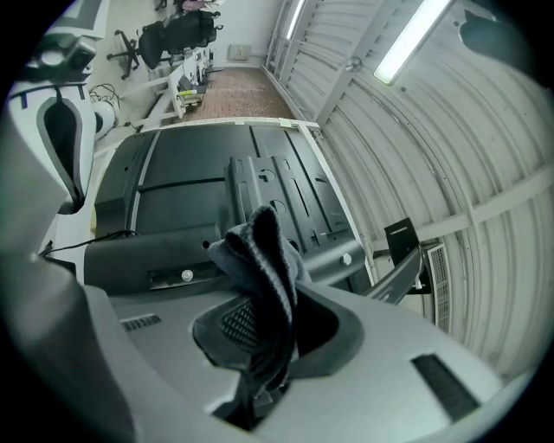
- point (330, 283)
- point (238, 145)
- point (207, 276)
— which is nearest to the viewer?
point (330, 283)

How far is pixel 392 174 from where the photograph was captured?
1.117 metres

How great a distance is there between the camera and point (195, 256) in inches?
7.29

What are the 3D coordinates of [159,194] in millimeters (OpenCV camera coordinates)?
(-269, -55, 229)

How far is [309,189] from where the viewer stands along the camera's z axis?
37.1 centimetres

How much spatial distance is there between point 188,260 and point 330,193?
423mm

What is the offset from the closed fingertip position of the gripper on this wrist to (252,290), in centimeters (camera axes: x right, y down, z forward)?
(-1.2, -0.4, -2.3)

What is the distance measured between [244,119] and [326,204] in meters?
0.726

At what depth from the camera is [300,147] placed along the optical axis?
0.457 metres

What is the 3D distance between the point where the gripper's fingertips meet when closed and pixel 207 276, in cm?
13.3

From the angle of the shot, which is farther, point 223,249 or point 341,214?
point 341,214

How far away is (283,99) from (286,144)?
2.982m

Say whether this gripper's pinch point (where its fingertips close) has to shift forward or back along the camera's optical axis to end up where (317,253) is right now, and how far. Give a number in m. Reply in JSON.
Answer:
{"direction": "forward", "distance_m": 0.043}

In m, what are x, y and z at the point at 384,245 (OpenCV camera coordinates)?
(1.133, 0.286, 1.185)

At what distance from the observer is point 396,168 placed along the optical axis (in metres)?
1.057

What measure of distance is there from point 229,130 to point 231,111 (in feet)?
6.669

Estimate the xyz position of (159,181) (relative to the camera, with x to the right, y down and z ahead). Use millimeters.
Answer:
(-286, -90, 240)

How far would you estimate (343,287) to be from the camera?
0.277 m

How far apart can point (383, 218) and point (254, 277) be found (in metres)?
1.736

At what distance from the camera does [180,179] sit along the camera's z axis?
25.9 cm

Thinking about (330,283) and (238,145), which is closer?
(330,283)

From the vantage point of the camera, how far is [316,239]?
0.663ft

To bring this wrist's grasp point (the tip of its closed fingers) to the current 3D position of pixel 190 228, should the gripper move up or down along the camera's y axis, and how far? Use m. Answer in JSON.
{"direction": "up", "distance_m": 0.035}

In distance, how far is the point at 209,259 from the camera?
0.623ft

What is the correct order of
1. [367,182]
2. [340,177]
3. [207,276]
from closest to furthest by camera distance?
[207,276]
[367,182]
[340,177]

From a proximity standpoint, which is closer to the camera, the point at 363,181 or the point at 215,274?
the point at 215,274

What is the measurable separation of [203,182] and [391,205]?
168.7cm
